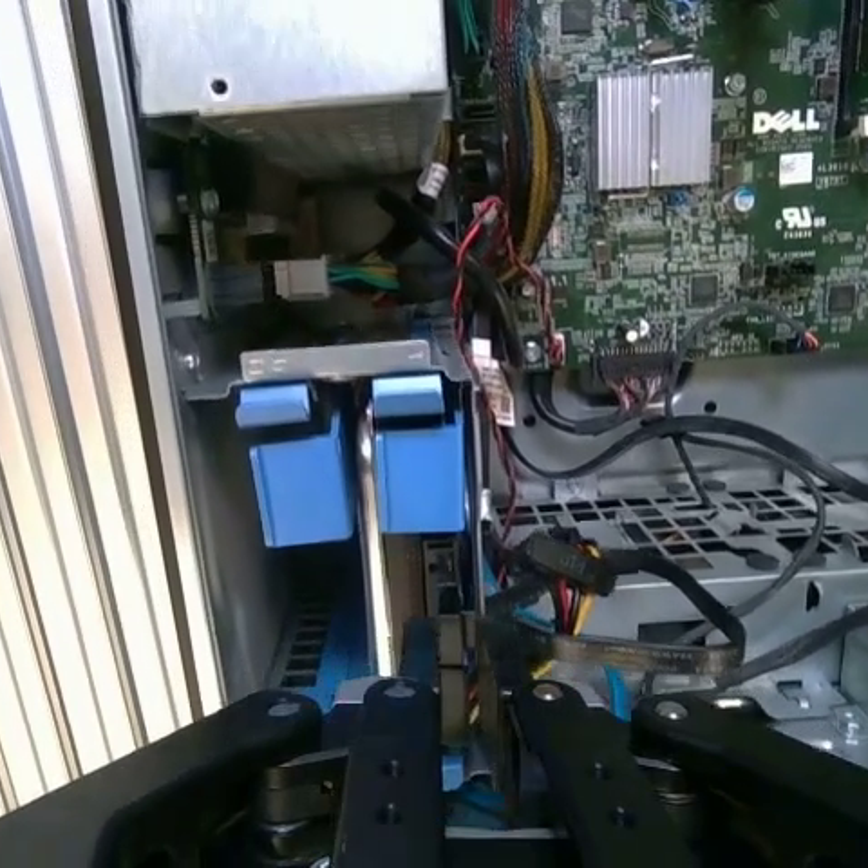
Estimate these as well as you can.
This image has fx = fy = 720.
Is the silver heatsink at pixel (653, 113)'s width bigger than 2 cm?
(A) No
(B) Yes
B
